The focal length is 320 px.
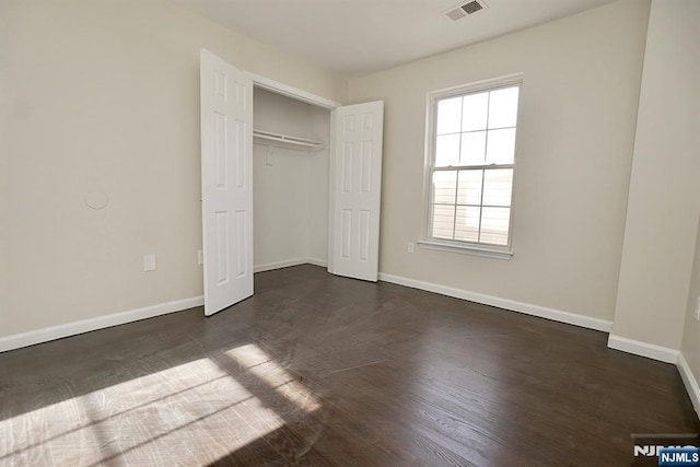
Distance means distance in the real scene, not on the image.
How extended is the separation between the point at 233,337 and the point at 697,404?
2805 mm

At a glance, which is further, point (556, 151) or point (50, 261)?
point (556, 151)

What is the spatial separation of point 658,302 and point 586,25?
7.43 feet

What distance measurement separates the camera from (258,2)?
266cm

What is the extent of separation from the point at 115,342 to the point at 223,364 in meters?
0.90

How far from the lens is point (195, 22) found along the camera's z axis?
287 cm

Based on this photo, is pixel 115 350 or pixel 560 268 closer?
pixel 115 350

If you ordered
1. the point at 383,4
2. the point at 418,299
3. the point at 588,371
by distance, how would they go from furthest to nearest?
the point at 418,299 > the point at 383,4 > the point at 588,371

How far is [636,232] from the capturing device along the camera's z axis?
2.28 m

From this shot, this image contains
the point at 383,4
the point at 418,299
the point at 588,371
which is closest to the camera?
the point at 588,371

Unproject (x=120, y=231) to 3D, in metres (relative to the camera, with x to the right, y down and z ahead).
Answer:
(-1.83, -0.02, 2.56)

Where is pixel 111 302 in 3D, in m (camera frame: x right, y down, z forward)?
(-1.90, 0.55, 2.55)

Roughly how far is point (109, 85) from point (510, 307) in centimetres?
396

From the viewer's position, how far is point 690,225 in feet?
6.93

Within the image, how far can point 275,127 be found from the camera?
452 centimetres

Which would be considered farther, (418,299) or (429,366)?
(418,299)

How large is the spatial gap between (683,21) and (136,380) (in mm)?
4082

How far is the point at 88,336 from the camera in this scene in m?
2.37

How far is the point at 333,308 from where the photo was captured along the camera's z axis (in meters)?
3.12

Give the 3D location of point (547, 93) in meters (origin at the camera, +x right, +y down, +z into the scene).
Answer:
(1.79, -1.27, 2.90)

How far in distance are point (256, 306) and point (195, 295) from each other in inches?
23.2

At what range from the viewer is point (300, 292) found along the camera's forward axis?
362 cm

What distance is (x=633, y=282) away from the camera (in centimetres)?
231
